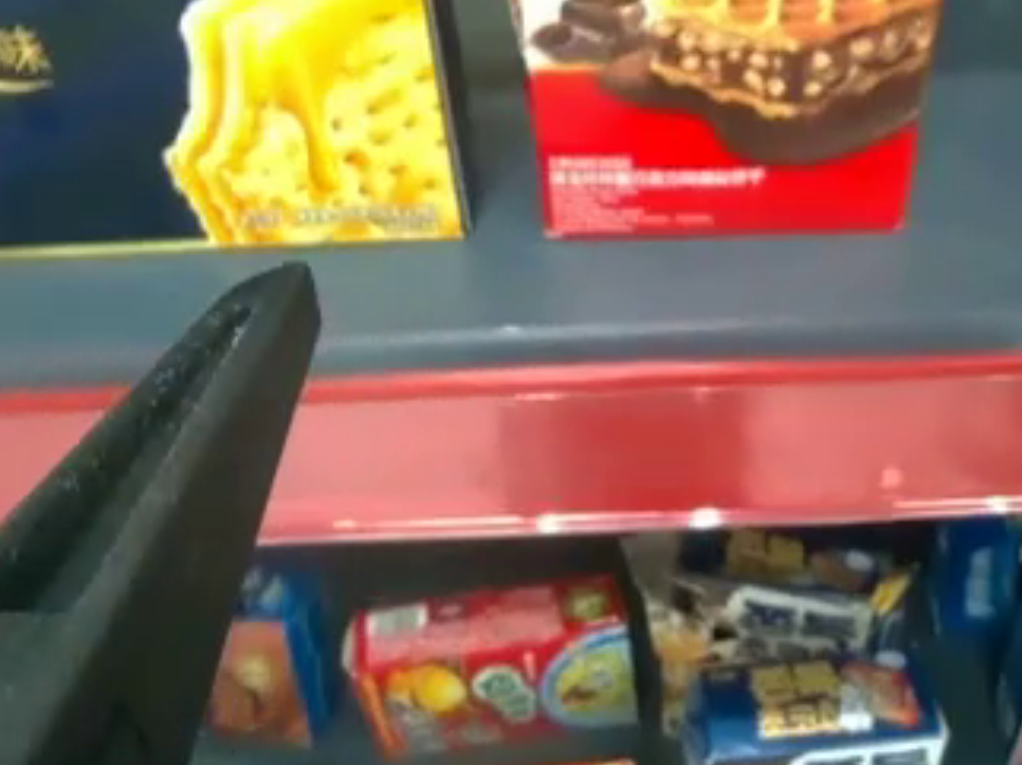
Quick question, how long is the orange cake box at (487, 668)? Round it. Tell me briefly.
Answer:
close to 15 centimeters
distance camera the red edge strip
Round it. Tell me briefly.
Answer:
The depth is 26 centimeters.
